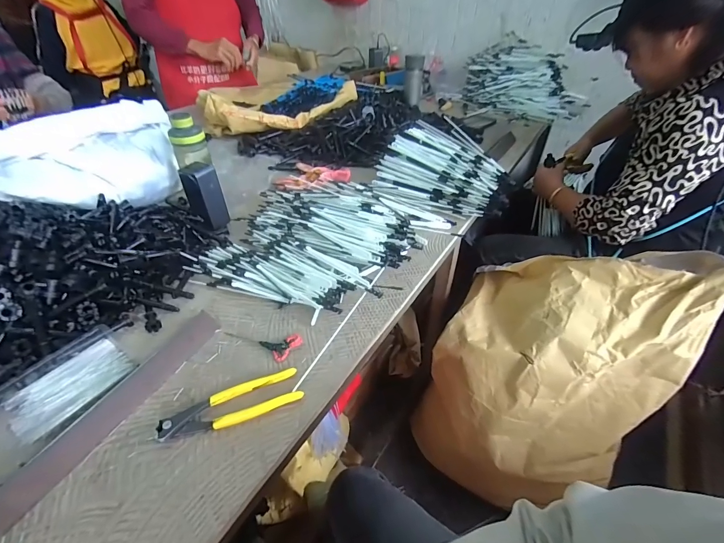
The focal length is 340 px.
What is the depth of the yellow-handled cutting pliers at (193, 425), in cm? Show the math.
Edge pixels: (156, 440), (296, 372)
Actual size parallel to the image plane ≈ 18.5 cm
Size in the image = √((296 − 156)² + (440 − 372)²) = 156 px
Distance from the camera = focal length × actual size ÷ size in the image = 340 × 18.5 ÷ 156 = 40.3 cm
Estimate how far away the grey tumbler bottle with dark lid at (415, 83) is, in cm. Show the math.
Edge pixels: (415, 54), (413, 106)
Actual size parallel to the image plane ≈ 20.9 cm
Size in the image = √((415 − 413)² + (106 − 54)²) = 52 px
Distance from the camera = focal length × actual size ÷ size in the image = 340 × 20.9 ÷ 52 = 136.7 cm
